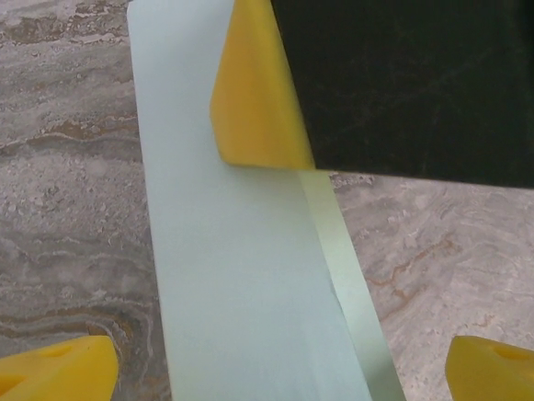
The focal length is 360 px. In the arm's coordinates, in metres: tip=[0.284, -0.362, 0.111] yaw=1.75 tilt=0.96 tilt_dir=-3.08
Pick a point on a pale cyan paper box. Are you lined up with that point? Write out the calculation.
Pale cyan paper box: pixel (276, 345)
Spot straight below the gripper: (280, 357)
Error right in the image: about -0.005 m
Error up in the image: about -0.001 m
Image right, in the arm's axes = (cos(yaw), sin(yaw)) = (cos(1.75), sin(1.75)) = (-0.178, 0.984)
Image up, in the arm's axes = (-sin(yaw), cos(yaw)) = (-0.984, -0.178)
Move = error right * image right + error up * image up = -0.005 * (-0.178, 0.984) + (-0.001) * (-0.984, -0.178) = (0.002, -0.005) m
Goal = tip + move = (0.284, -0.362) + (0.002, -0.005) = (0.286, -0.367) m
Length of the move = sqrt(0.002^2 + (-0.005)^2) = 0.005 m
Lined up (within 0.02 m)? 0.005 < 0.02, so yes
